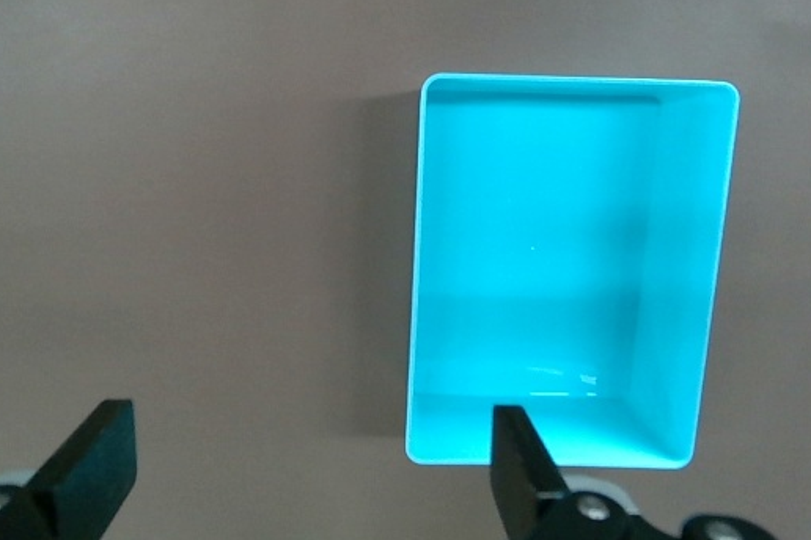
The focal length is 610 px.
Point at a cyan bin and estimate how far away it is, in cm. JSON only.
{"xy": [566, 270], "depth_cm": 58.3}
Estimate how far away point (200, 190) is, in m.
0.570
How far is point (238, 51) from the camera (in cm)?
54.9
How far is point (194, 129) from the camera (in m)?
0.560
